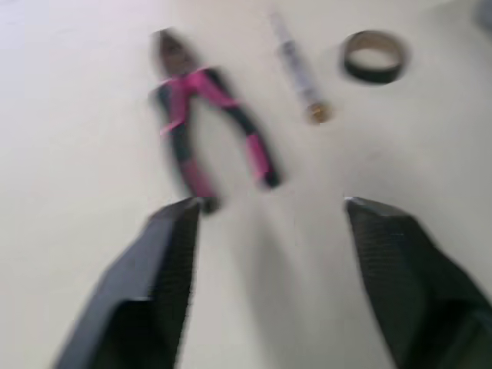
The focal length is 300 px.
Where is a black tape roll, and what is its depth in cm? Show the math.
Location: (373, 40)
Endpoints: (344, 50), (404, 62)
Size in the image = √((404 − 344)² + (62 − 50)²) = 61 px
Actual size ≈ 4.1 cm
Depth = focal length × actual size ÷ size in the image = 300 × 4.1 ÷ 61 = 20.2 cm
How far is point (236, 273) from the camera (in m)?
0.146
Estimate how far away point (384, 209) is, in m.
0.086
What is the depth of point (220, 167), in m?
0.176
